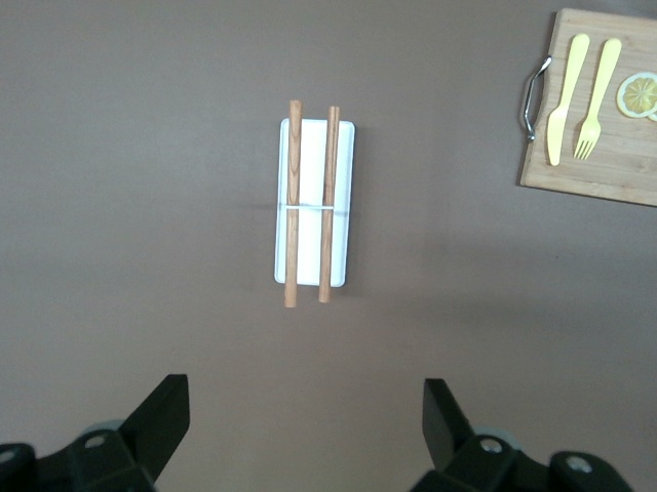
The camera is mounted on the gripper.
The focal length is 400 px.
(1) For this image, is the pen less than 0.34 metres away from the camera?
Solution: not visible
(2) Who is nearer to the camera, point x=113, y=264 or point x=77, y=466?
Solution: point x=77, y=466
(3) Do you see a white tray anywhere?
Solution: yes
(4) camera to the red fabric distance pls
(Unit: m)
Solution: can't see any red fabric
